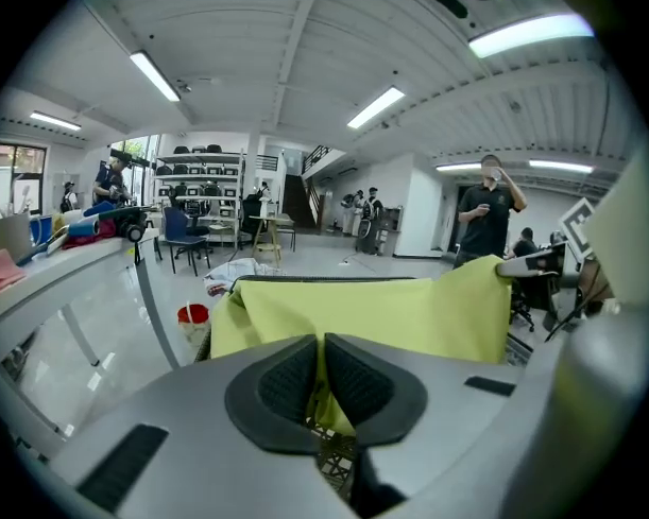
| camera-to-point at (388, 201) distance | 4.09 meters. |
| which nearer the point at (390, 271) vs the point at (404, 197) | The point at (390, 271). |
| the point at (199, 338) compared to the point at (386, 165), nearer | The point at (199, 338). |
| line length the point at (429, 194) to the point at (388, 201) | 1.16 meters. |
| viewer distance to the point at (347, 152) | 3.63 meters. |
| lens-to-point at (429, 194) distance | 3.72 meters. |
